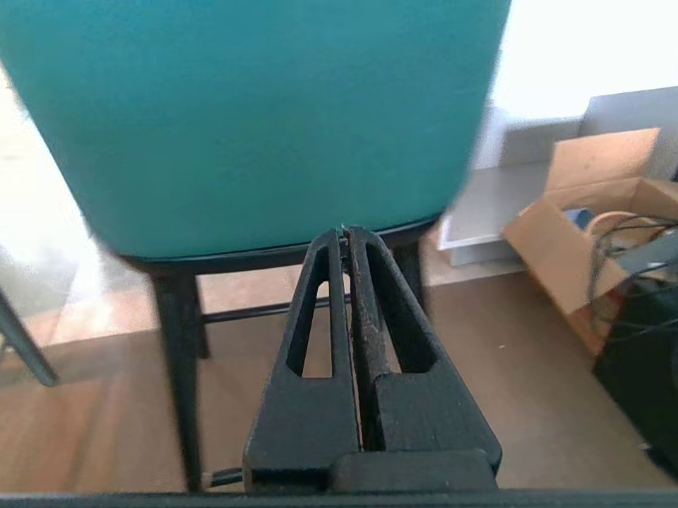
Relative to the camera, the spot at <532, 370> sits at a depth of 0.952 m.
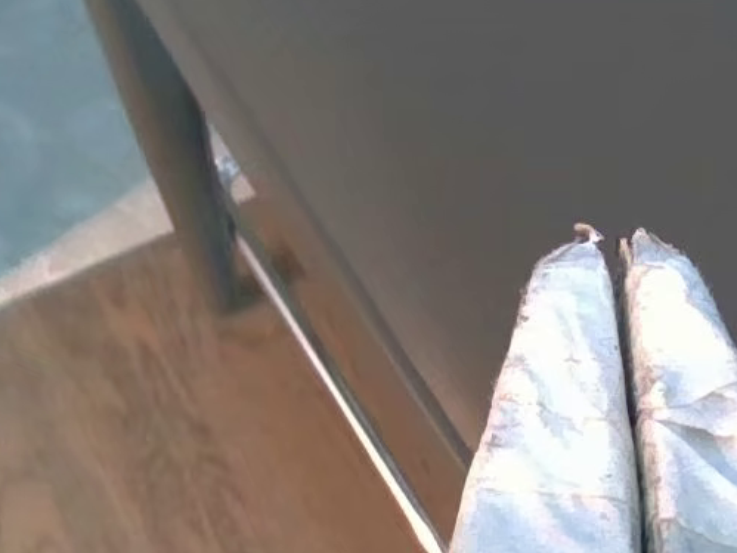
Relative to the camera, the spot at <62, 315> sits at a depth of 0.867 m.
